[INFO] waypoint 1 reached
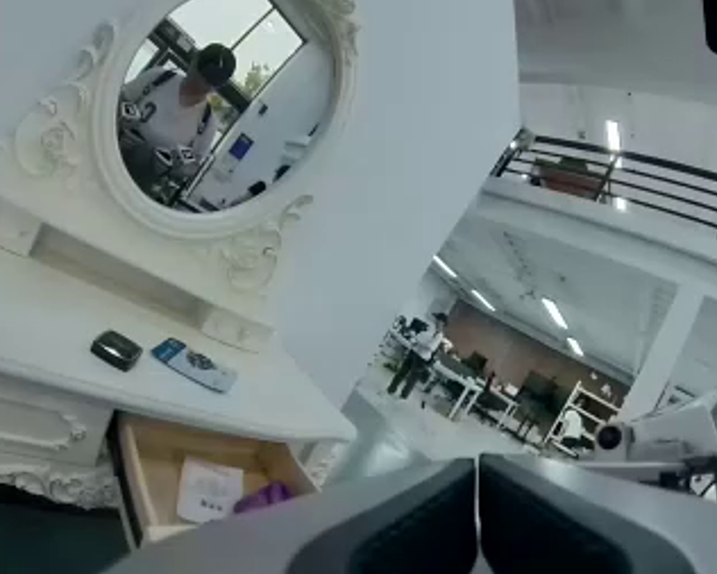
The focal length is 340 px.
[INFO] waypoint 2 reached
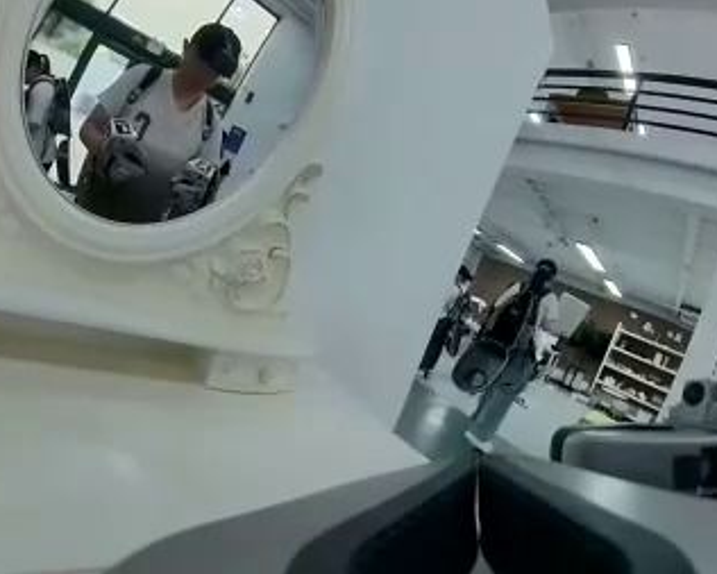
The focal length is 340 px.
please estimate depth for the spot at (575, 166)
247.3 centimetres.
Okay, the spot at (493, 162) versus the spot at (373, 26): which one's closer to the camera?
The spot at (373, 26).
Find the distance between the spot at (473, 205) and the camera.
100.8 centimetres.
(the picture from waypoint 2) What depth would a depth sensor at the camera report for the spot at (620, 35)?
291.1 centimetres.
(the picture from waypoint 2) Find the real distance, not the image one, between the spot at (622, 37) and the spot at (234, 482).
543.7 centimetres.
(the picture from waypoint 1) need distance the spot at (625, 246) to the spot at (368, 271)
249.4 centimetres.
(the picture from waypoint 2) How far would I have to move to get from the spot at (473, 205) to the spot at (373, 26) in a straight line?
59.5 centimetres.
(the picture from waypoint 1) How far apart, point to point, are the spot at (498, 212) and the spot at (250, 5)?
318.9 centimetres.
